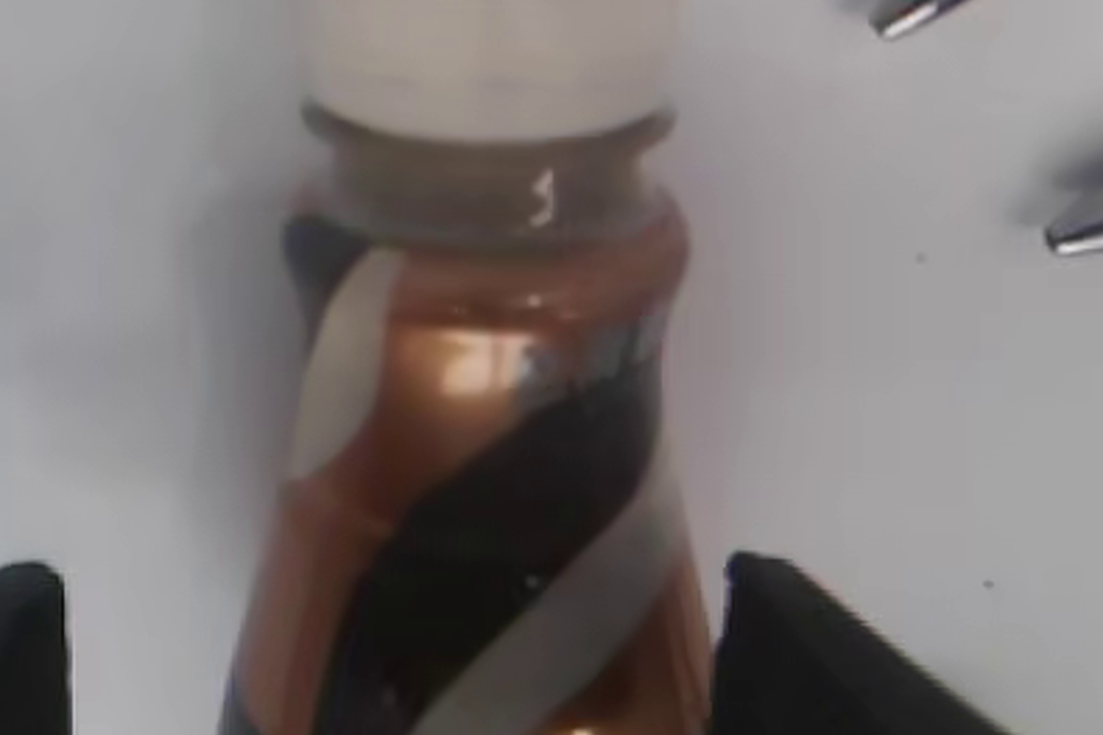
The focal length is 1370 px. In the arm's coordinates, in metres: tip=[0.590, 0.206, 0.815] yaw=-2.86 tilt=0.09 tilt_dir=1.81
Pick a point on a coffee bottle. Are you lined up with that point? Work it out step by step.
Coffee bottle: at (467, 596)
Spot straight below the gripper: (396, 628)
Gap right in the image ≈ 0.006 m
Gap up in the image ≈ 0.003 m
Image right, in the arm's axes = (cos(yaw), sin(yaw)) = (cos(-2.86), sin(-2.86)) = (-0.961, -0.278)
Image up, in the arm's axes = (-sin(yaw), cos(yaw)) = (0.278, -0.961)
Move = gap right × image right + gap up × image up = 0.006 × (-0.961, -0.278) + 0.003 × (0.278, -0.961) = (-0.005, -0.005) m
Target = tip + move = (0.590, 0.206) + (-0.005, -0.005) = (0.585, 0.201) m
Length of the move = √((-0.005)² + (-0.005)²) = 0.007 m
Lined up (within 0.02 m)? 0.007 < 0.02, so yes
